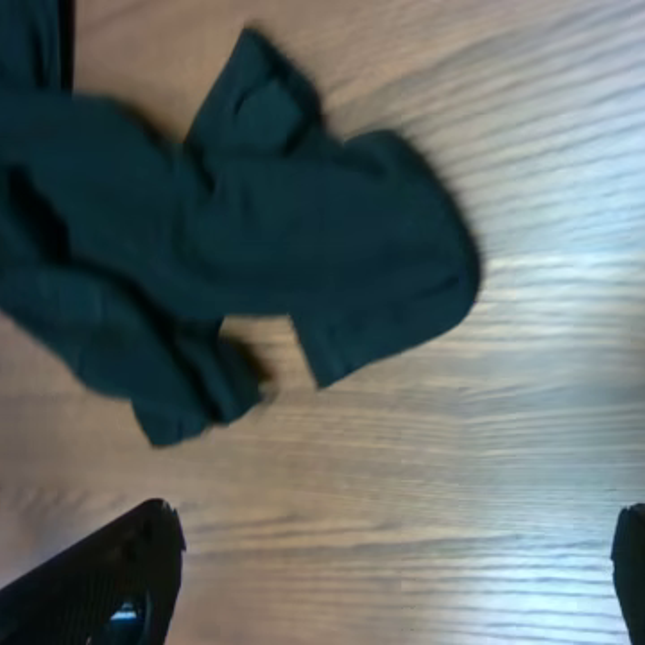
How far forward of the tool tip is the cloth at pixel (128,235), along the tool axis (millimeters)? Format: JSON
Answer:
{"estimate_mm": 327}
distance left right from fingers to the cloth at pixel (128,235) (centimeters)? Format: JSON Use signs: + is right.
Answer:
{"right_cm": -19.3}
